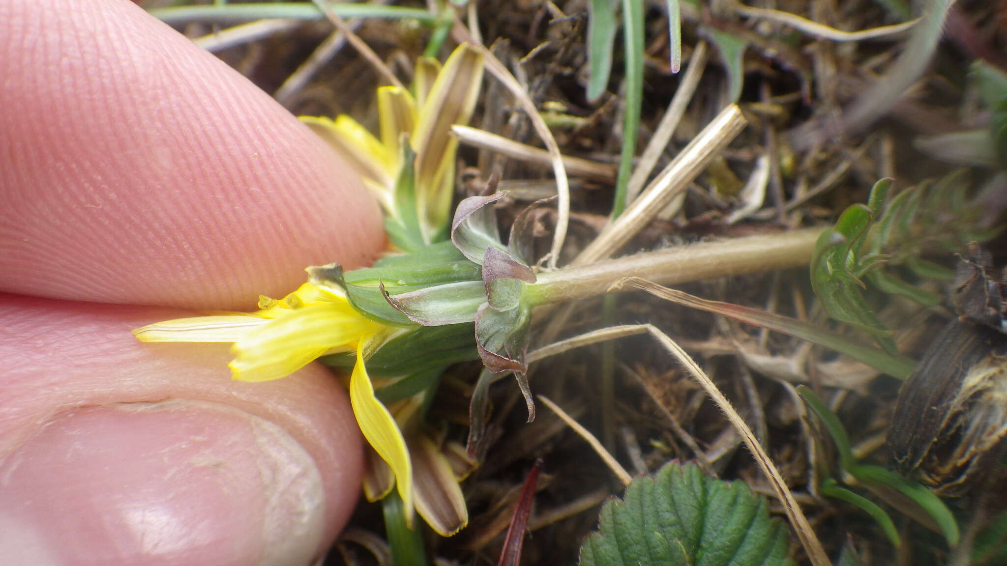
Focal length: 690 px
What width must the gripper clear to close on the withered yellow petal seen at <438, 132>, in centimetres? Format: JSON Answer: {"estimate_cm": 0.3}
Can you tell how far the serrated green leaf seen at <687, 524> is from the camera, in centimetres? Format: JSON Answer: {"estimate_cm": 3.8}
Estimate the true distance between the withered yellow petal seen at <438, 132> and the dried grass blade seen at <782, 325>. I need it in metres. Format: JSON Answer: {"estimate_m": 0.024}
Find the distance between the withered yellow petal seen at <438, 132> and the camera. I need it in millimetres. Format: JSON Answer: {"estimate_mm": 45}
